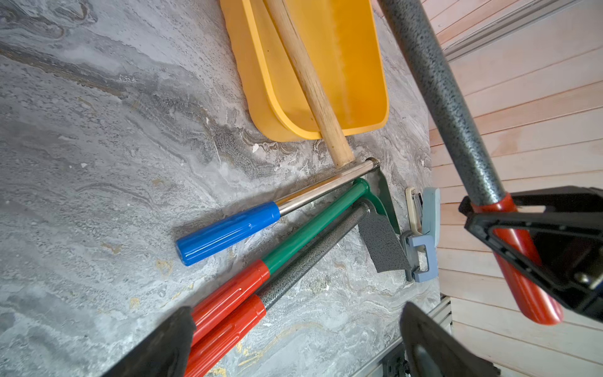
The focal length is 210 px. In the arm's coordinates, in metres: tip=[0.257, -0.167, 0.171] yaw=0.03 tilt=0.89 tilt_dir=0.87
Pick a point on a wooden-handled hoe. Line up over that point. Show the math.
Wooden-handled hoe: at (306, 75)
Spot straight below the gripper: (197, 264)
Offset right in the picture ≈ 0.072 m
Offset up in the picture ≈ 0.181 m
Picture right, in the arm's axes = (cos(yaw), sin(yaw)) = (cos(0.03), sin(0.03)) = (1.000, 0.030)
Picture up, in the arm's axes = (-sin(yaw), cos(yaw)) = (-0.030, 1.000)
Move = offset right * picture right + offset up * picture up = 0.072 * (1.000, 0.030) + 0.181 * (-0.030, 1.000) = (0.067, 0.183) m
New position = tip + move = (0.257, -0.167) + (0.067, 0.183) = (0.324, 0.016) m
Distance to move = sqrt(0.067^2 + 0.183^2) = 0.195 m
Lined up before moving (within 0.02 m)? 0.195 >= 0.02, so no
